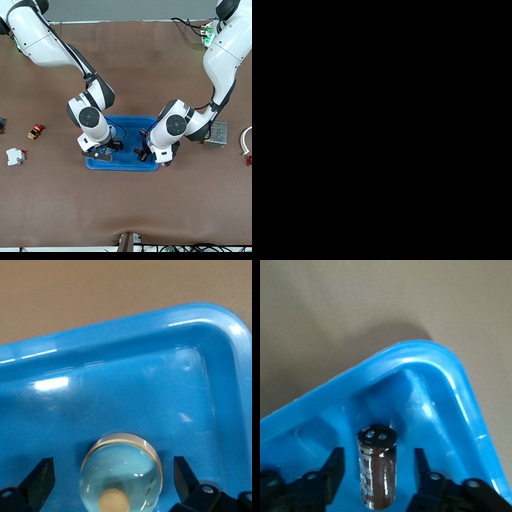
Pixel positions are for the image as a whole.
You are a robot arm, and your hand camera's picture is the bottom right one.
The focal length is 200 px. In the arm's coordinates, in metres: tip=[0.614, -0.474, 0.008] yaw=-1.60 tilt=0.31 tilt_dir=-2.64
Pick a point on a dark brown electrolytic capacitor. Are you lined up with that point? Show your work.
Dark brown electrolytic capacitor: pixel (376, 470)
Going straight down, the gripper lands at: (378, 464)
Gap right in the picture ≈ -0.002 m
Gap up in the picture ≈ 0.008 m (measured in the arm's xy plane; from this camera angle, the point appears below the landing spot)
Picture right, in the arm's axes = (cos(yaw), sin(yaw)) = (cos(-1.60), sin(-1.60)) = (-0.029, -1.000)
Picture up, in the arm's axes = (-sin(yaw), cos(yaw)) = (1.000, -0.029)
Move = gap right × picture right + gap up × picture up = -0.002 × (-0.029, -1.000) + 0.008 × (1.000, -0.029) = (0.008, 0.002) m
Goal = tip + move = (0.614, -0.474) + (0.008, 0.002) = (0.622, -0.472) m
Distance to move = √(0.008² + 0.002²) = 0.008 m
Lined up (within 0.02 m)? 0.008 < 0.02, so yes
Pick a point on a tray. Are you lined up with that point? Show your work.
Tray: pixel (395, 359)
Going straight down, the gripper lands at: (378, 464)
Gap right in the picture ≈ 0.011 m
Gap up in the picture ≈ 0.090 m
Picture right, in the arm's axes = (cos(yaw), sin(yaw)) = (cos(-1.60), sin(-1.60)) = (-0.029, -1.000)
Picture up, in the arm's axes = (-sin(yaw), cos(yaw)) = (1.000, -0.029)
Move = gap right × picture right + gap up × picture up = 0.011 × (-0.029, -1.000) + 0.090 × (1.000, -0.029) = (0.090, -0.014) m
Goal = tip + move = (0.614, -0.474) + (0.090, -0.014) = (0.704, -0.488) m
Distance to move = √(0.090² + (-0.014)²) = 0.091 m
Lined up (within 0.02 m)? 0.091 ≥ 0.02, so no
